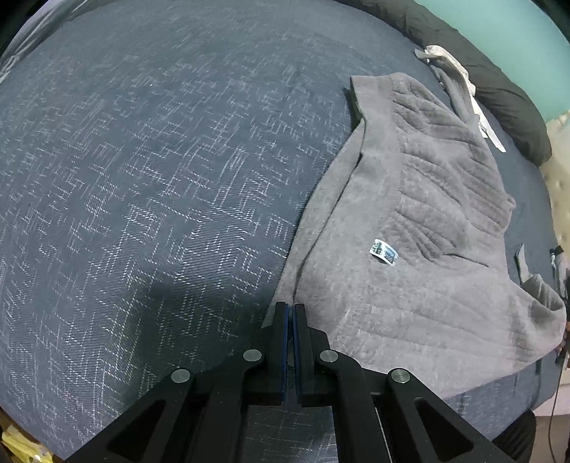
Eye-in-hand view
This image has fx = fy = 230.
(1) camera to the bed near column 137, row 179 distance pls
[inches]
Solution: 5.1in.
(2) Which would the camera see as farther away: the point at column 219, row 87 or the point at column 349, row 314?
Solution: The point at column 219, row 87.
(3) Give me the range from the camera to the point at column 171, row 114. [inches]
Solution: 6.0in.
